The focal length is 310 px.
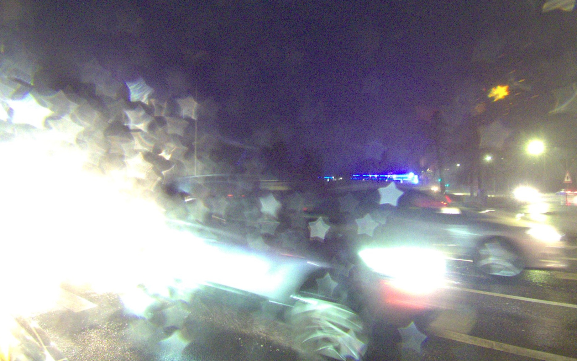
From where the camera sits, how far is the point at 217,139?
50.2 meters

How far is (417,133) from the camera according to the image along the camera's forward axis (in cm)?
2914

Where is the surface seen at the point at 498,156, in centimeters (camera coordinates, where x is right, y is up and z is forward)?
(2236, 245, 3379)

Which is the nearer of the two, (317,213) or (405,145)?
(317,213)

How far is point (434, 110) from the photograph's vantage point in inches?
1170

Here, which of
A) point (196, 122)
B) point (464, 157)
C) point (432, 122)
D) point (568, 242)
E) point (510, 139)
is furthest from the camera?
point (510, 139)

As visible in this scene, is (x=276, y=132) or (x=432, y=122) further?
(x=276, y=132)

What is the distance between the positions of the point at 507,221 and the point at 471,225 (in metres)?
0.50

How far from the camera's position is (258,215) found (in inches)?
177

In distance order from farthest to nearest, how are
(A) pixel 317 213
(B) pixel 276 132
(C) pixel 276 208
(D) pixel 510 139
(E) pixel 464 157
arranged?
(B) pixel 276 132 → (D) pixel 510 139 → (E) pixel 464 157 → (C) pixel 276 208 → (A) pixel 317 213

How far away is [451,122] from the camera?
99.6ft

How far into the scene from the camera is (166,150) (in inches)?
2118

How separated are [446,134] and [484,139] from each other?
30.3ft

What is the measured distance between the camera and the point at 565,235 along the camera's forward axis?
886 cm

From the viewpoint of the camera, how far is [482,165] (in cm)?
3517

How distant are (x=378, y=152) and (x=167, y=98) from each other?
2525 inches

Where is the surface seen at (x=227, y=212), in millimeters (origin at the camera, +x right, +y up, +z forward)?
(-990, -497, 4997)

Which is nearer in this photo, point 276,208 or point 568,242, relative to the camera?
point 276,208

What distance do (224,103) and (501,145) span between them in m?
39.3

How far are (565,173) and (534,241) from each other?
65.3 feet

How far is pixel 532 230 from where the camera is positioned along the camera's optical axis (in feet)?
16.0

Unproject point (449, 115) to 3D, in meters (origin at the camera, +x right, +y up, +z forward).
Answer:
(15.42, 6.05, 30.29)

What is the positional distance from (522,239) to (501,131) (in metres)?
34.9
